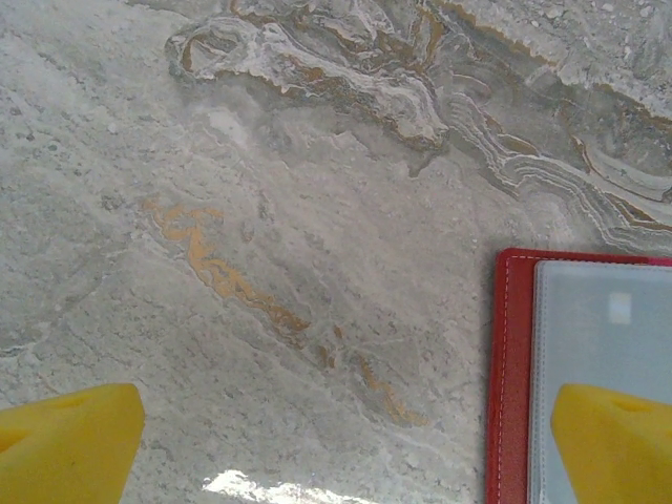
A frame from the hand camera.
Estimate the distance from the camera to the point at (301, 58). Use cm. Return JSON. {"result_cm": 15.0}
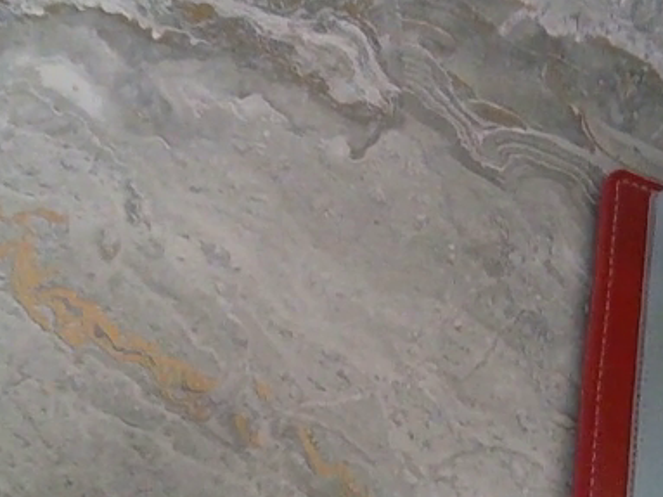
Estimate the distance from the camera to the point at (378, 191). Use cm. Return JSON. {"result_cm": 17.2}
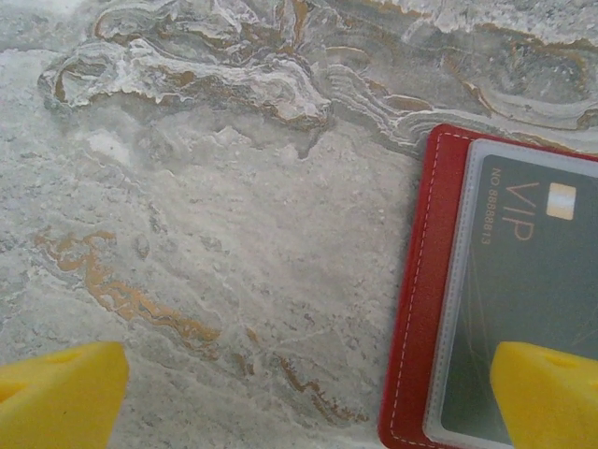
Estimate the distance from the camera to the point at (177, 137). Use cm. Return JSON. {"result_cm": 12.9}
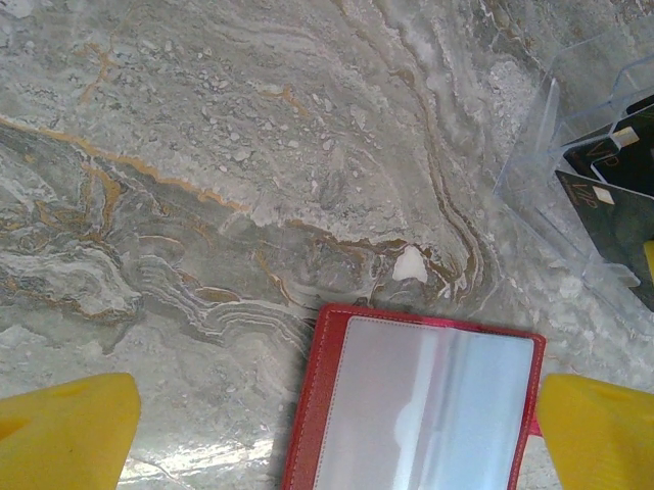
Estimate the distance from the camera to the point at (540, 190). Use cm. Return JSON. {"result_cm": 24.0}
